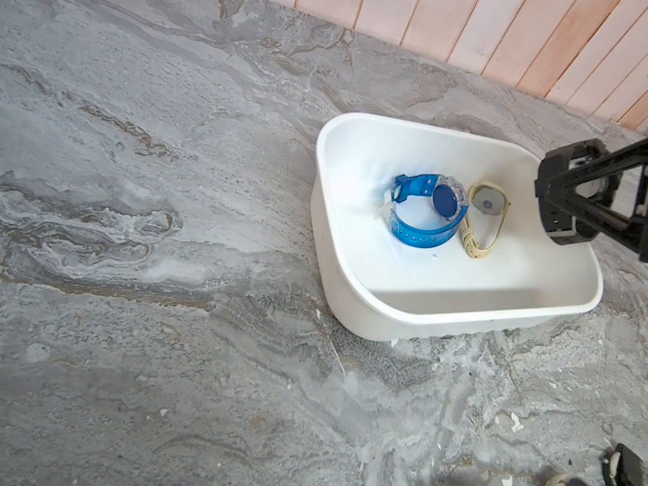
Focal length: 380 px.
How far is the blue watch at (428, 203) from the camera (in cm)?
34.9
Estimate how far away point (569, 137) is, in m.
0.551
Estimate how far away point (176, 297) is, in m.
0.238
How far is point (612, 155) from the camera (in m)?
0.224
